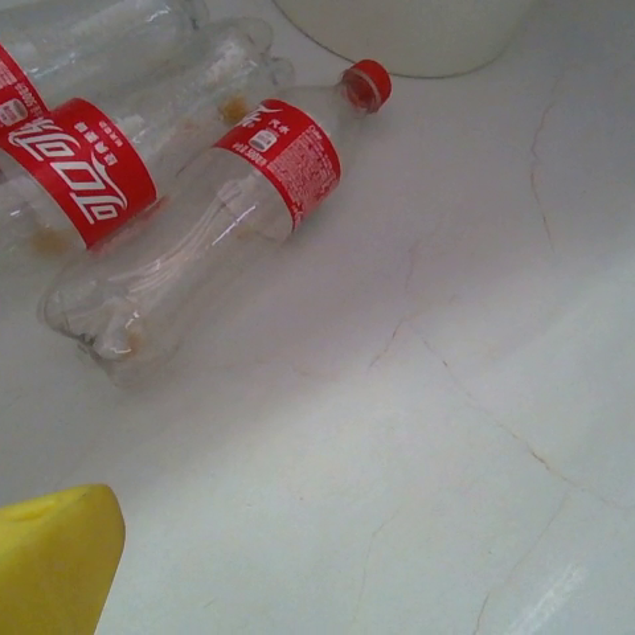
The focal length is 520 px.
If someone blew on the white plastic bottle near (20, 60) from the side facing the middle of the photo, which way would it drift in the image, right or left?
Left
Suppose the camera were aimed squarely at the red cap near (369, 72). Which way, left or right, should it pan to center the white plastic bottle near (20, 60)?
Left
